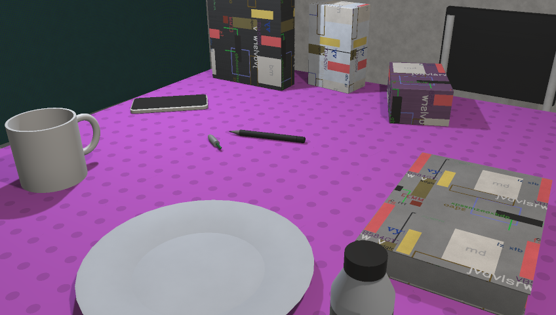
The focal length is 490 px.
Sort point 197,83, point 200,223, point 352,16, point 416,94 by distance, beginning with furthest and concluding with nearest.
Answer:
point 197,83 > point 352,16 > point 416,94 > point 200,223

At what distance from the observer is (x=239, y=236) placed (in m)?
0.545

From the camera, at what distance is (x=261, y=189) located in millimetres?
646

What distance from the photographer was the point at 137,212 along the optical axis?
0.599 m

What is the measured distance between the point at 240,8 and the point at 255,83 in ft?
0.501

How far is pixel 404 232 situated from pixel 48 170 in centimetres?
44.6

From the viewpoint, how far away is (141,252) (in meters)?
0.519

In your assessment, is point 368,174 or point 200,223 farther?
point 368,174

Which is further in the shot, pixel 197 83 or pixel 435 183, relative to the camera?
pixel 197 83

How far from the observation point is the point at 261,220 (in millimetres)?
557

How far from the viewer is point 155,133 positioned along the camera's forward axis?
0.818 meters

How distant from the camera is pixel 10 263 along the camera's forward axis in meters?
0.514

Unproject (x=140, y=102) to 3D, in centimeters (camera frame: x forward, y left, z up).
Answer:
(93.1, 25.9, 10.3)

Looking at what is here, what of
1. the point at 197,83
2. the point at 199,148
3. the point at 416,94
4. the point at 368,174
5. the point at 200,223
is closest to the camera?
the point at 200,223

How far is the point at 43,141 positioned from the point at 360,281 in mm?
458

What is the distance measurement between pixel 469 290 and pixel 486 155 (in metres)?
0.338

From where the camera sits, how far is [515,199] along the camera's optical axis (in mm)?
556

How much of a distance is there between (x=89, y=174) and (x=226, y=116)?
0.906 feet

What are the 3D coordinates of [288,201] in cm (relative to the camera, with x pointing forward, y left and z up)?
(61.9, -1.4, -5.5)

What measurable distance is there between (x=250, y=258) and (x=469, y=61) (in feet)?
5.237

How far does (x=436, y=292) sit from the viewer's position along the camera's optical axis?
0.467 metres

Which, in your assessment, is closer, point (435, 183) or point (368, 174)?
point (435, 183)

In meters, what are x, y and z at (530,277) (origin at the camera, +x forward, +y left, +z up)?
(0.436, -0.222, -0.106)
